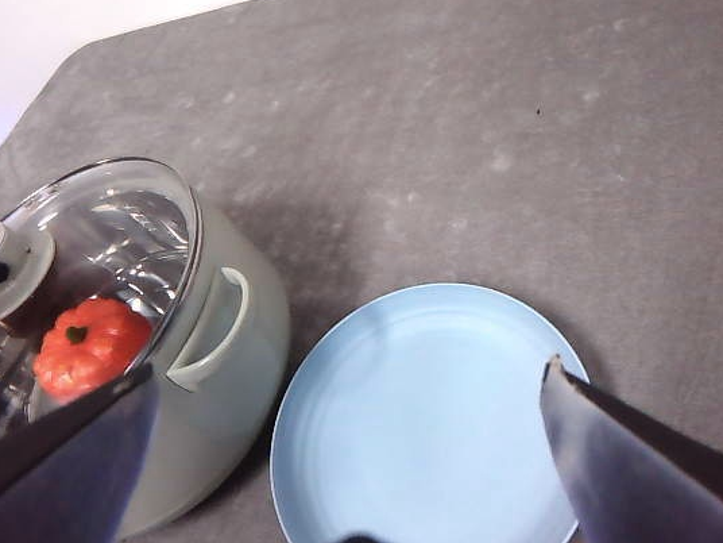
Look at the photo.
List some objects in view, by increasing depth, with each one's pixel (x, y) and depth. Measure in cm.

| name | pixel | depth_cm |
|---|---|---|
| white pot | [216, 396] | 35.8 |
| orange toy pumpkin | [89, 345] | 40.0 |

